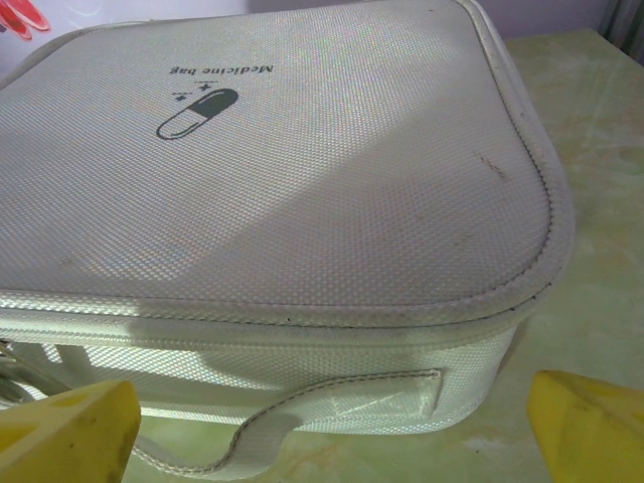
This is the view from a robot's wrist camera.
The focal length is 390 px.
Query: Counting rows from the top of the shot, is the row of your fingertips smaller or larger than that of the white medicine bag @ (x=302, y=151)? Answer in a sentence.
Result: The row number is larger for the fingertips.
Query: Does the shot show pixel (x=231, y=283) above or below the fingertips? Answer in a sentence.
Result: In the shot, pixel (x=231, y=283) is above the fingertips.
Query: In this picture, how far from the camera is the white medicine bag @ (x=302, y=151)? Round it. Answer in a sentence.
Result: The picture puts the white medicine bag @ (x=302, y=151) at a depth of 13 cm.
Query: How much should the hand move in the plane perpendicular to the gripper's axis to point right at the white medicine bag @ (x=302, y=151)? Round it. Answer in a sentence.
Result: To center the white medicine bag @ (x=302, y=151) on the tool axis, the gripper moves 1 cm to the left and 5 cm up.
